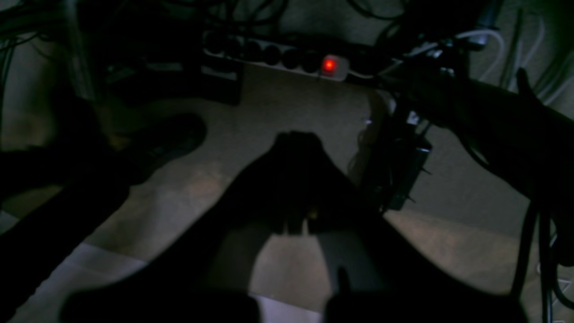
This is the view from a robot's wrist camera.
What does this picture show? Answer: It is a dark view of a floor with many cables and dark objects around the edges, and the black shape of what looks like a gripper at the bottom centre.
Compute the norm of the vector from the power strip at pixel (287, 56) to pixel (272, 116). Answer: about 18.2 cm
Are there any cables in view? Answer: Yes, there are several cables in view.
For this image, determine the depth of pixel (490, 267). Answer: about 73.9 cm
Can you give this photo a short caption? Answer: Tangled cables in a dim space
